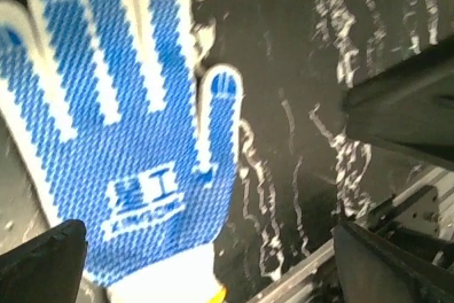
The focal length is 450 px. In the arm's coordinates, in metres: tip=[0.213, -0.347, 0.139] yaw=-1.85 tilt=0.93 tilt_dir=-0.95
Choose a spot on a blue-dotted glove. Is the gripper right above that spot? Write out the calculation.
Blue-dotted glove: at (86, 71)
Going straight down, the gripper lands at: (73, 177)
Gap right in the image ~ 0.009 m
Gap up in the image ~ 0.055 m
Image right, in the arm's axes = (cos(yaw), sin(yaw)) = (cos(-1.85), sin(-1.85)) = (-0.276, -0.961)
Image up, in the arm's axes = (-sin(yaw), cos(yaw)) = (0.961, -0.276)
Move = gap right * image right + gap up * image up = 0.009 * (-0.276, -0.961) + 0.055 * (0.961, -0.276) = (0.050, -0.024) m
New position = tip + move = (0.213, -0.347) + (0.050, -0.024) = (0.263, -0.371) m
Distance to move = sqrt(0.050**2 + (-0.024)**2) = 0.055 m
Lined up (within 0.02 m)? 0.055 >= 0.02, so no
